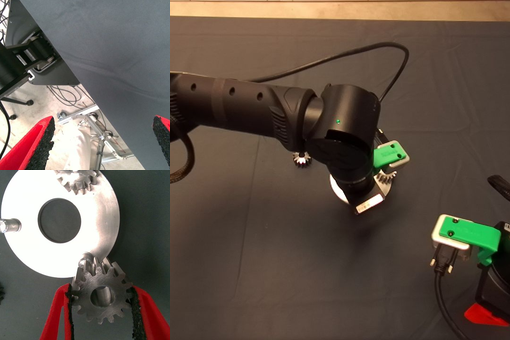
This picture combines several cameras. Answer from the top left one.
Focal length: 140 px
What's the as-the-crow-flies distance from the floor at column 28, row 119 to the spot at pixel column 48, row 102?
Answer:
About 456mm
How far does the floor at column 28, row 119 lie from the point of view of this shot?
Answer:
About 1803mm
In this image, which is closer: the spot at pixel column 76, row 7 or the spot at pixel column 36, row 70?
Answer:
The spot at pixel column 76, row 7
